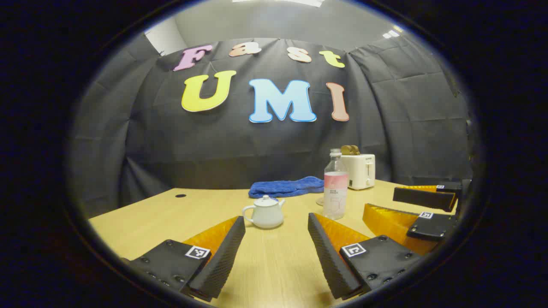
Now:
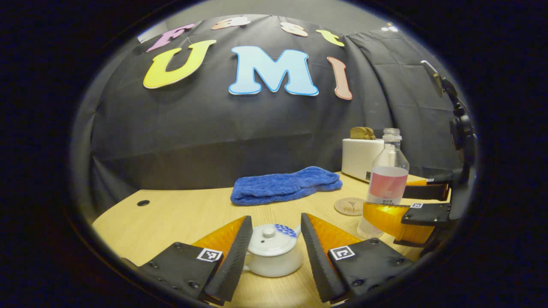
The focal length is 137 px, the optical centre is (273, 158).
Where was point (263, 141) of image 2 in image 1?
[274, 156]
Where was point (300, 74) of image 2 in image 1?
[302, 104]
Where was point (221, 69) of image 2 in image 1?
[242, 98]
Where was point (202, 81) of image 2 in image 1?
[228, 108]
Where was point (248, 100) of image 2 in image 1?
[263, 126]
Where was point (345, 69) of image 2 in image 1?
[343, 91]
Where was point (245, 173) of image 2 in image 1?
[261, 179]
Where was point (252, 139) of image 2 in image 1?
[266, 155]
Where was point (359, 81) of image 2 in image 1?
[356, 101]
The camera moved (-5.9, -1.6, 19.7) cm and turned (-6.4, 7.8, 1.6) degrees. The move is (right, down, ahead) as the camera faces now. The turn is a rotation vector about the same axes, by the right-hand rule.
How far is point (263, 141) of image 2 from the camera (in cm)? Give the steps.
Match in image 1: (274, 156)
Lens distortion: small
Without the rotation = (274, 156) rotated by (6.4, -7.8, -1.6) degrees = (255, 141)
Parallax in x = 255 - 263 = -8 px, too small to triangulate
Estimated depth ≈ 50.2 cm
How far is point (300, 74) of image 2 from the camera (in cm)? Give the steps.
Match in image 1: (302, 104)
Lens distortion: too large to triangulate
Estimated depth ≈ 49.4 cm
